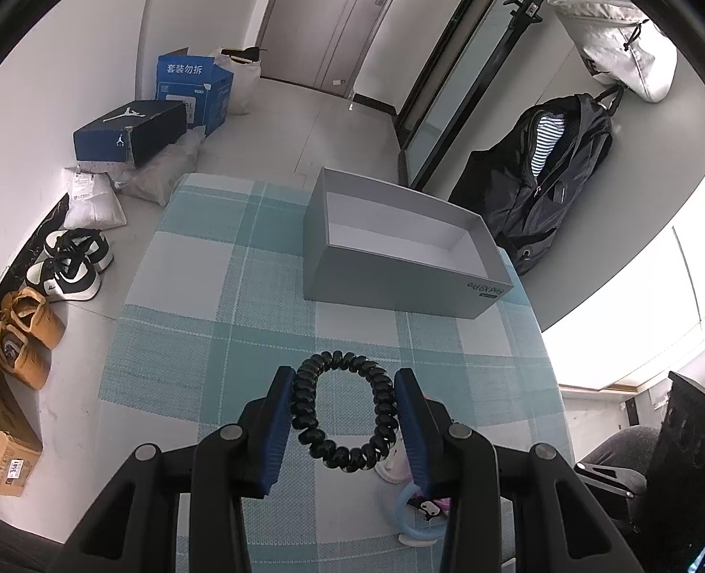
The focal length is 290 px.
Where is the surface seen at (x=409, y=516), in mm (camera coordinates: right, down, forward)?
(41, 157, 154)

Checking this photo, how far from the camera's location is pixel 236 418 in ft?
0.516

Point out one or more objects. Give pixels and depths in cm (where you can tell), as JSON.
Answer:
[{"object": "box", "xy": [392, 280], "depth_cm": 21.9}, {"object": "black coil band", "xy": [344, 412]}, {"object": "checked cloth", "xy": [230, 285], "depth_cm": 21.0}]

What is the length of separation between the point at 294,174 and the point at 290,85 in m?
1.334

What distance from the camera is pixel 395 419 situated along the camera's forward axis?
10.4 centimetres

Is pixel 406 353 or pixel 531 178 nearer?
pixel 406 353

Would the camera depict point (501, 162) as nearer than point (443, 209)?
No

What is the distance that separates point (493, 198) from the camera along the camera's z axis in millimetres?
485

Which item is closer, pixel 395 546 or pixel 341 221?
pixel 395 546

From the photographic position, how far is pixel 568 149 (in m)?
0.376

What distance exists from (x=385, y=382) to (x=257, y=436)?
6.2 cm

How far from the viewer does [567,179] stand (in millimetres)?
391

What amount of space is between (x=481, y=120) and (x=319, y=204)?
884 millimetres

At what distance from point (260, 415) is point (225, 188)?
0.842 feet

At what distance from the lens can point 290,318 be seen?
214mm

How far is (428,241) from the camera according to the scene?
32.2 cm

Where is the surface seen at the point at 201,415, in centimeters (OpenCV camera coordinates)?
(-9.1, 7.7, 14.9)

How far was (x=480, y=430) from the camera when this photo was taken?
214 millimetres
